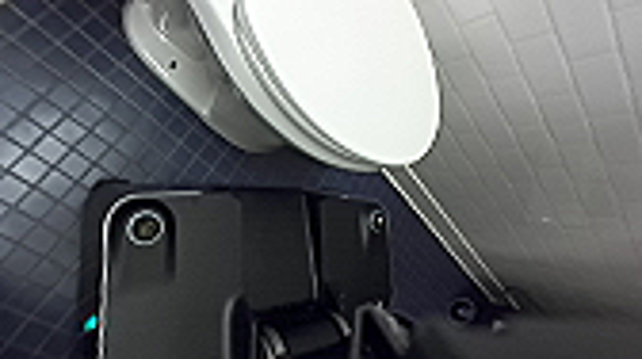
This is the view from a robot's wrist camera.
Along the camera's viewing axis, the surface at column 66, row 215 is 71 cm out.
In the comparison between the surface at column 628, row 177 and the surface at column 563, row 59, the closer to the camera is the surface at column 563, row 59.
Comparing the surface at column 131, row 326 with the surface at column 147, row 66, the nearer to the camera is the surface at column 131, row 326.
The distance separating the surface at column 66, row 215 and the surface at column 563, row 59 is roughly 103 cm.
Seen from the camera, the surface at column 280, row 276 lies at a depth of 72 cm.
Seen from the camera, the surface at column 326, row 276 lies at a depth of 76 cm.
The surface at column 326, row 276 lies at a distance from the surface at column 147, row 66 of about 65 cm.
